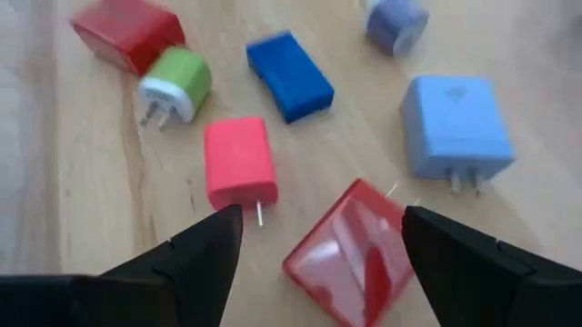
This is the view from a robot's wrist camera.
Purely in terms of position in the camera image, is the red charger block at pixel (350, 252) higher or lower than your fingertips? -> Lower.
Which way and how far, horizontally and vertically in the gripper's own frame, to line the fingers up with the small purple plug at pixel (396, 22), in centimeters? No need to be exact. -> 6cm to the right / 8cm up.
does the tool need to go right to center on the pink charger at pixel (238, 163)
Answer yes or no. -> No.
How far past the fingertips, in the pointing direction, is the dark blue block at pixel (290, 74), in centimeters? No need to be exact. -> About 10cm.
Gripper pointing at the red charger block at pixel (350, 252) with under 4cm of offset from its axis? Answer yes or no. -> Yes.
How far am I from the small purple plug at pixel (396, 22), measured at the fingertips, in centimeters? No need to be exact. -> About 15cm.
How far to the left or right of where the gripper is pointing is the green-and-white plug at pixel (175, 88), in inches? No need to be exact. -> 3in to the left.
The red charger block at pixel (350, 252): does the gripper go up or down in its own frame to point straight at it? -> Down.
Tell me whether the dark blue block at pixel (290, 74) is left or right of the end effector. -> Left.
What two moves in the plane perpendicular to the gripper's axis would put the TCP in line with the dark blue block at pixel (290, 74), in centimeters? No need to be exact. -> 1cm to the left / 4cm up.
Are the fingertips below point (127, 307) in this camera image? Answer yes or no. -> No.
